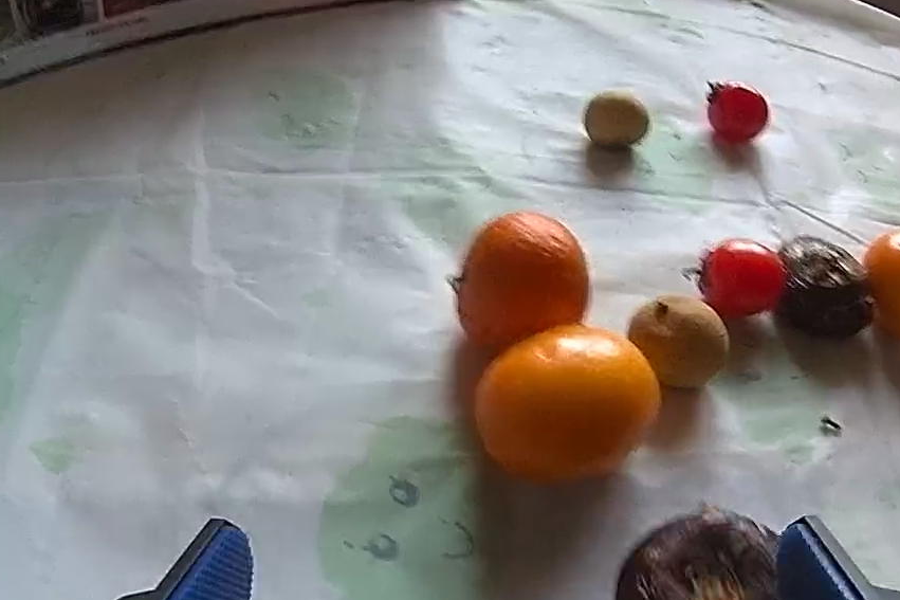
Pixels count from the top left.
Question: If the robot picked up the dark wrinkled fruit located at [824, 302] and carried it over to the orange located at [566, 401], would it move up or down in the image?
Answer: down

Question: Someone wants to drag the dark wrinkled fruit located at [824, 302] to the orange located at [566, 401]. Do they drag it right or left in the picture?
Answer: left

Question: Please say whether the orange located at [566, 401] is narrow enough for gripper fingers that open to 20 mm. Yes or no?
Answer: No.

